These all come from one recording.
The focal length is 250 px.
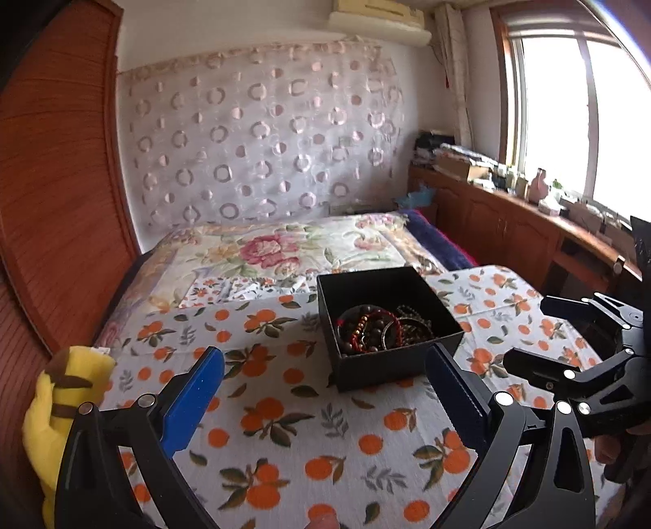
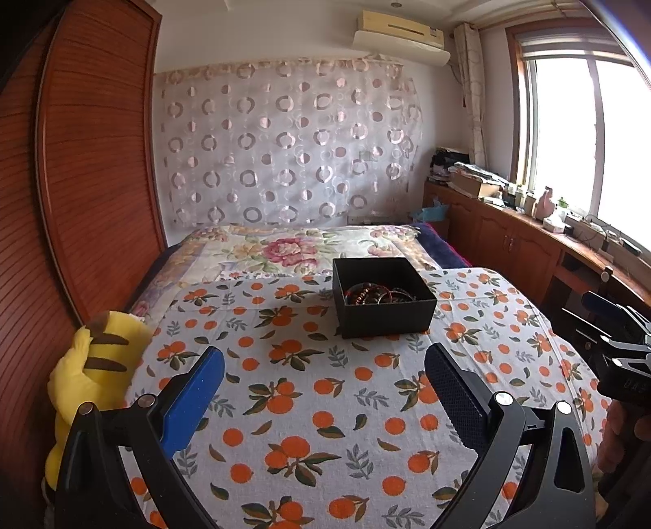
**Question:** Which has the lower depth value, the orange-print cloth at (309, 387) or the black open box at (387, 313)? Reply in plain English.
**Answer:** Comparing the orange-print cloth at (309, 387) with the black open box at (387, 313), the nearer to the camera is the orange-print cloth.

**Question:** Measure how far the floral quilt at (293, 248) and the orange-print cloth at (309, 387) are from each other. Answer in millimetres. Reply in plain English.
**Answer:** The 3D distance between the floral quilt at (293, 248) and the orange-print cloth at (309, 387) comes to 1018 mm.

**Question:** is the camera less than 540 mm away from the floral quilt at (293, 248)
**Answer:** No

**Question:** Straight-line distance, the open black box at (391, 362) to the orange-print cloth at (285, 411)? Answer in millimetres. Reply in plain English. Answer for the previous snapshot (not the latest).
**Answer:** Taking depth into account, the open black box at (391, 362) and the orange-print cloth at (285, 411) are 109 mm apart.

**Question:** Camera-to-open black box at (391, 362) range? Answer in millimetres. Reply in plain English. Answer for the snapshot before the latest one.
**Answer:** In camera coordinates, the open black box at (391, 362) has a depth of 211 mm.

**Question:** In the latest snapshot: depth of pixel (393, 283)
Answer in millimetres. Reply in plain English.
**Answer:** In camera coordinates, pixel (393, 283) has a depth of 424 mm.

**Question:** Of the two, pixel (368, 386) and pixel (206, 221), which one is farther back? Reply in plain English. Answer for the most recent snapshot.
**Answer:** Between pixel (368, 386) and pixel (206, 221), the greater distance from the camera belongs to pixel (206, 221).

